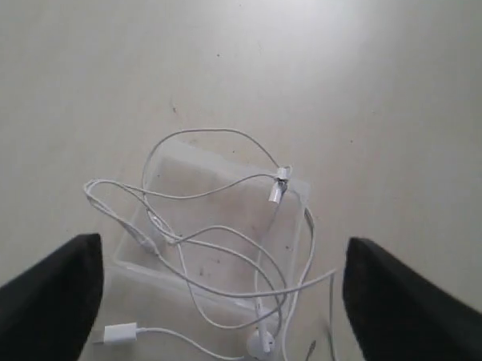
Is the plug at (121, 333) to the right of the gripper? No
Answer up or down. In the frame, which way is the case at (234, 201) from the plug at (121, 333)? Up
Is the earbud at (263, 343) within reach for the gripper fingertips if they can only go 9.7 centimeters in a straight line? No
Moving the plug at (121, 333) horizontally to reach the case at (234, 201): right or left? Right
